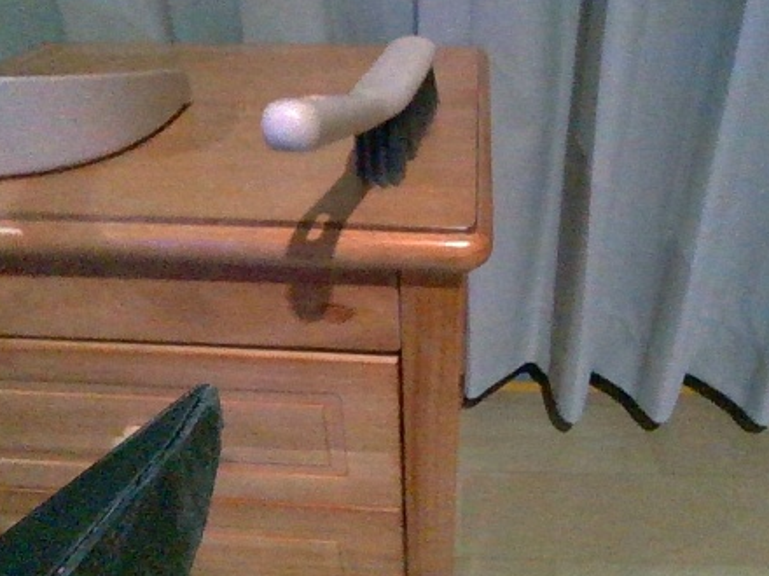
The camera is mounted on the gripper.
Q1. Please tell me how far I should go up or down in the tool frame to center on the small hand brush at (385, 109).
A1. down: 2.0 inches

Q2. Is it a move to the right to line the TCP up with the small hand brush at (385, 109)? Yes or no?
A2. no

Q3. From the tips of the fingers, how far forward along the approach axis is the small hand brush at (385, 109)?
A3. 11.5 inches

